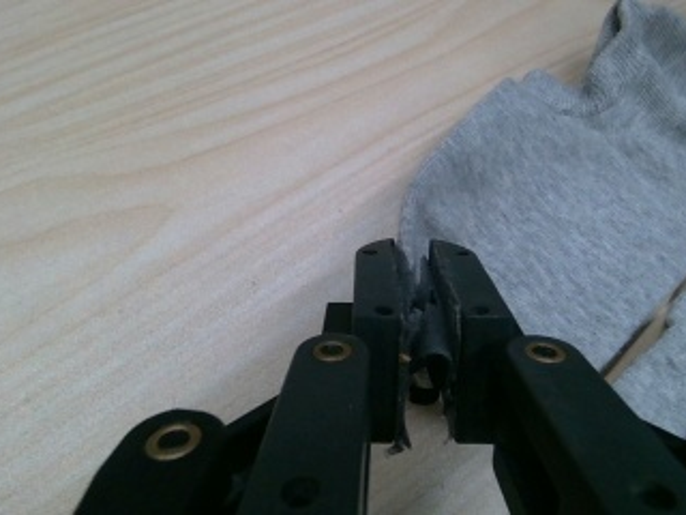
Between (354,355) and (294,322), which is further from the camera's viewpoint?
(294,322)

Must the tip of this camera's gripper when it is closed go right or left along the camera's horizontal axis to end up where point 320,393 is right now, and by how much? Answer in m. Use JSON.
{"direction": "left", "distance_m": 0.020}

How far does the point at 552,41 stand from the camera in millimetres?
180

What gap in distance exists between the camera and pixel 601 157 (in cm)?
13.6

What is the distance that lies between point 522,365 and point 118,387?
91 mm

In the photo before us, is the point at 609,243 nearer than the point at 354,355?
No

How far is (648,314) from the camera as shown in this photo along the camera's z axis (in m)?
0.110

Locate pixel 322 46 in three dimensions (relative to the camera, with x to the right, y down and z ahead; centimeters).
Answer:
(-0.7, -7.6, 16.9)

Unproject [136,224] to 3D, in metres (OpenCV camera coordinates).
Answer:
(-0.056, -0.009, 0.130)

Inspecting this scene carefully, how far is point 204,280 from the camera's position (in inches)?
4.87

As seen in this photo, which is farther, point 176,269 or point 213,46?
point 213,46

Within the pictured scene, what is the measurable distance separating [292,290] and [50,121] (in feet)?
0.303

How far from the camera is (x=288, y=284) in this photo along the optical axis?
0.124m

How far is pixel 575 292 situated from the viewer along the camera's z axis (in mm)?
110

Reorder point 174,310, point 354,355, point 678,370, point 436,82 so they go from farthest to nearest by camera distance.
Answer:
point 436,82 > point 174,310 > point 678,370 > point 354,355

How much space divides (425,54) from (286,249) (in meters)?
0.096

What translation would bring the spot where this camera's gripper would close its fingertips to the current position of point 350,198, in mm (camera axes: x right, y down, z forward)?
(-15, -25, 26)

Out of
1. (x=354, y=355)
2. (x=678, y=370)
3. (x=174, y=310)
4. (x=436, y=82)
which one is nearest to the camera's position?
(x=354, y=355)

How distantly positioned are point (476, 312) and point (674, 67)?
0.142 meters

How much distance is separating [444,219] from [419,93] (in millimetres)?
67

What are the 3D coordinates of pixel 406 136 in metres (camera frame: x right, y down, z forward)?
(0.021, -0.040, 0.151)

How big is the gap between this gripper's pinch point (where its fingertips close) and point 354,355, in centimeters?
4.8

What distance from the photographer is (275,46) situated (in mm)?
167

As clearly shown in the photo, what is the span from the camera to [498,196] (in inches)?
4.79

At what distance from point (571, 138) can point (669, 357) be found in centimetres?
6.9

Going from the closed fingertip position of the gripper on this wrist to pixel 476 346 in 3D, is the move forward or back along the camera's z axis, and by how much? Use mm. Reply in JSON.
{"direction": "back", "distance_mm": 40}

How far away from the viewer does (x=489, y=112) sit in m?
0.131
